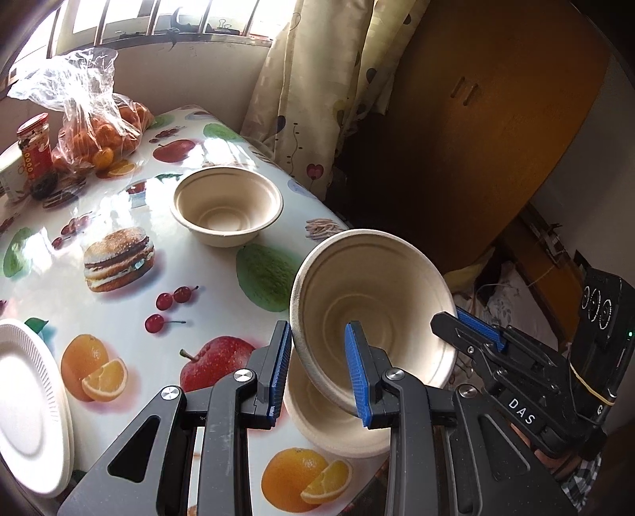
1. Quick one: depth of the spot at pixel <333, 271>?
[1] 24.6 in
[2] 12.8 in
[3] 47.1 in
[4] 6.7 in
[4] 6.7 in
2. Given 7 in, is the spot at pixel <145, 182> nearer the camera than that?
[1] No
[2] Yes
[1] No
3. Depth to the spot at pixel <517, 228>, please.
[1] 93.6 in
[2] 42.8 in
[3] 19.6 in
[2] 42.8 in
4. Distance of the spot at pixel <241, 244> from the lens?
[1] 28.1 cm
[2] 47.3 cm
[1] 28.1 cm
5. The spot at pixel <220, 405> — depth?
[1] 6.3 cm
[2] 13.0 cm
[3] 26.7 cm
[1] 6.3 cm
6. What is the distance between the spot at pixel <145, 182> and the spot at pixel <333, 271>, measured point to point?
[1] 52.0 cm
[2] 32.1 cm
[2] 32.1 cm
